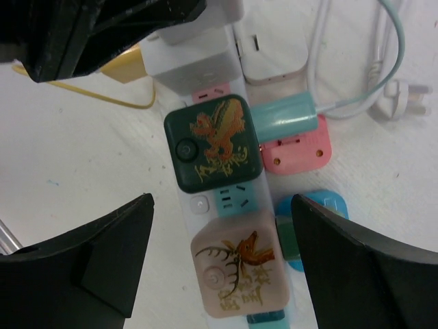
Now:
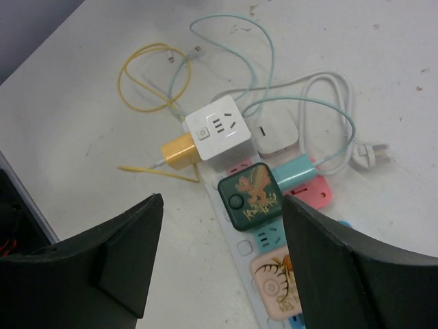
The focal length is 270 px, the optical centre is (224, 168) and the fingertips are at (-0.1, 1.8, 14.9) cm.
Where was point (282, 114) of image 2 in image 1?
[291, 20]
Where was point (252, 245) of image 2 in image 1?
[210, 204]
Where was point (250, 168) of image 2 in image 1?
[217, 102]
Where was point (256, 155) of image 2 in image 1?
[240, 79]
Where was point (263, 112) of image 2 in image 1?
[262, 12]
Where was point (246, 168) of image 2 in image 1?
[214, 100]
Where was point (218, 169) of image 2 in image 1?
[181, 91]
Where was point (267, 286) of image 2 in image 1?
[209, 276]
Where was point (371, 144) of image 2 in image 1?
[407, 82]
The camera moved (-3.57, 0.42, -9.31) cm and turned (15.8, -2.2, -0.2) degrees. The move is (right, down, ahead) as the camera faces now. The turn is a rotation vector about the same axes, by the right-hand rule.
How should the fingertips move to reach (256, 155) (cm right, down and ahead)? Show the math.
In image 1: (240, 79)
Lens distortion: small
Without the rotation = (240, 79) rotated by (-15.8, 2.2, 0.2) degrees = (250, 156)
Shift in x = 250 − 256 = -6 px, too small to triangulate
Depth ≈ 33.8 cm
Right of the camera = (x − centre x) × depth / focal length = (256 − 224) × 33.8 / 270 = 4.0 cm
Down from the camera = (y − centre y) × depth / focal length = (155 − 168) × 33.8 / 270 = -1.6 cm
Offset = (right, down, depth) − fingertips = (4.0, -1.6, 33.8) − (-0.1, 1.8, 14.9) = (4.1, -3.4, 18.9) cm
Between the fingers? no
